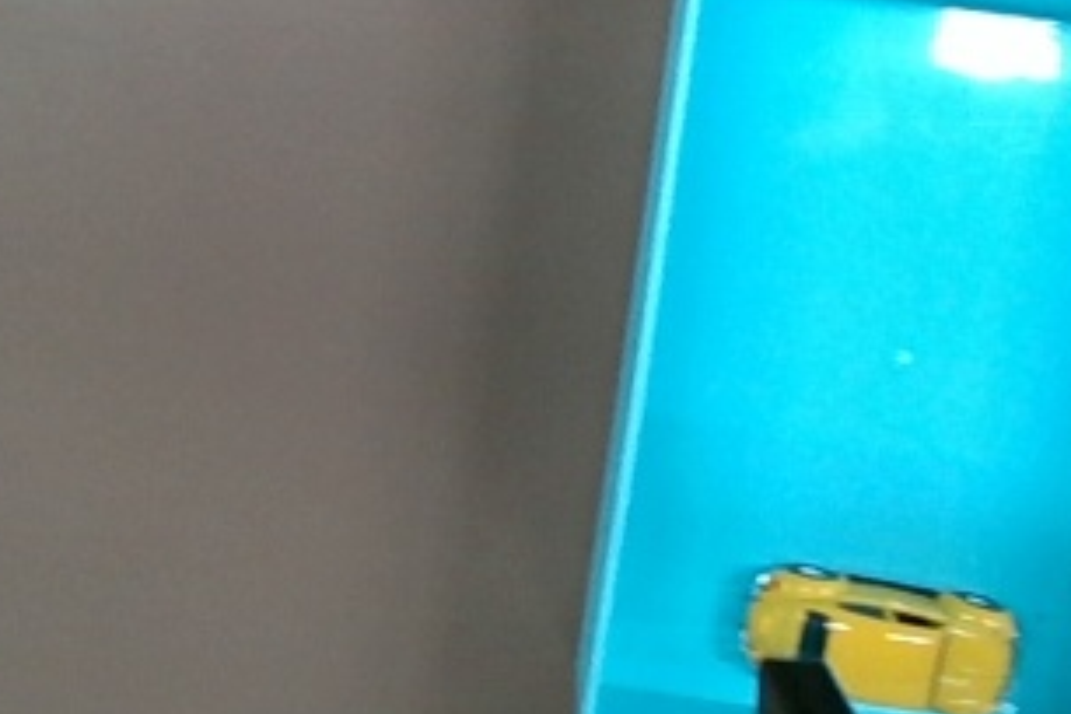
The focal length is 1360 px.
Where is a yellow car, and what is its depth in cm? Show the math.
Position in the image: (908, 645)
Edges: (745, 617), (1014, 665)
Apparent size = √((1014 − 745)² + (665 − 617)²) = 273 px
True size ≈ 10.7 cm
Distance from the camera = focal length × true size / apparent size = 1360 × 10.7 / 273 = 53.3 cm
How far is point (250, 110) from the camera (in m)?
0.54
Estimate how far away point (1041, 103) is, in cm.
53.6
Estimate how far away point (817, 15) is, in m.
0.54
